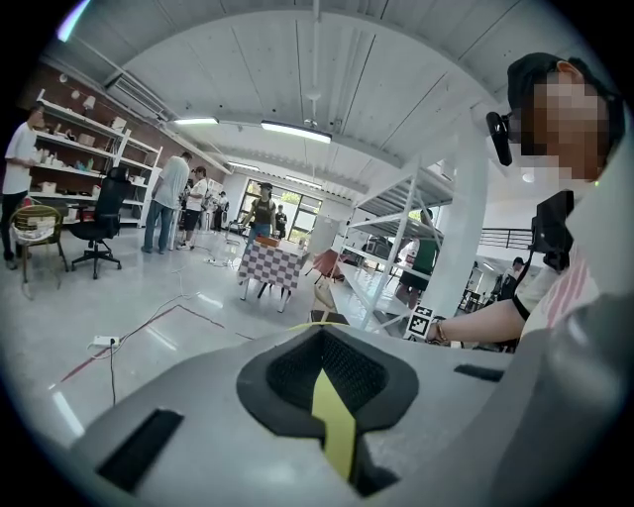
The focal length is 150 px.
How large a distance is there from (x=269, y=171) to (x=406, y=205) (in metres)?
4.88

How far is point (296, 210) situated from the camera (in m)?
5.04

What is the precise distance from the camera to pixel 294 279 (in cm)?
173.9

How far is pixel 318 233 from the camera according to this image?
580.9 centimetres

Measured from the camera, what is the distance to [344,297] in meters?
2.73

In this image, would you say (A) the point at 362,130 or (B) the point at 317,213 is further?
(B) the point at 317,213

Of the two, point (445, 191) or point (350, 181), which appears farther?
point (350, 181)

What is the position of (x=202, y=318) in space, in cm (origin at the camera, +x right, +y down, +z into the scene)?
(-114.9, 65.6, 117.6)

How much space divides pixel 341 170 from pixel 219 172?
4.64 metres

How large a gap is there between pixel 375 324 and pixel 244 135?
16.585 ft

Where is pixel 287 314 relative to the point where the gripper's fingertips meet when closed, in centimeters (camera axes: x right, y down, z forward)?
(-42.5, 77.0, 174.3)

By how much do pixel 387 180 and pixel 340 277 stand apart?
2.67m

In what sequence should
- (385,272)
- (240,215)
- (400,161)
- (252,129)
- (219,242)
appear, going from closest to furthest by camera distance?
(385,272) → (400,161) → (252,129) → (219,242) → (240,215)

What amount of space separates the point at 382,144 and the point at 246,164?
4402 millimetres

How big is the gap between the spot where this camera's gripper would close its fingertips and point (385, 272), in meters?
1.23

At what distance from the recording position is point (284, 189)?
16.511 feet

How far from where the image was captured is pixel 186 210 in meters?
2.45

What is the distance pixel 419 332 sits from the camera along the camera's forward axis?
1.255 feet

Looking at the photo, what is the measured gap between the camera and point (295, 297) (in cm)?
242.6

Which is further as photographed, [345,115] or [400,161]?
[400,161]

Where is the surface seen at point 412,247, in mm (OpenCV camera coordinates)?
(884, -46, 1287)

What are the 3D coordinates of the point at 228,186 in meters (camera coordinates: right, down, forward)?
(-3.450, -2.476, 4.883)

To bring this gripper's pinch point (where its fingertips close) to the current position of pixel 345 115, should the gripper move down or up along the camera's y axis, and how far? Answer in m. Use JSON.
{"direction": "up", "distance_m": 2.188}

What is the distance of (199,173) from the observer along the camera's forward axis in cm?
244.4

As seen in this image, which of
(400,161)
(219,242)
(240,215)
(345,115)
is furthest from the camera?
(240,215)

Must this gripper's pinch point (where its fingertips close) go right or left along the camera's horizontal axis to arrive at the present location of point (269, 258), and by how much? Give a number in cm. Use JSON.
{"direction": "left", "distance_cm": 59.0}

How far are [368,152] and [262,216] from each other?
7.315ft
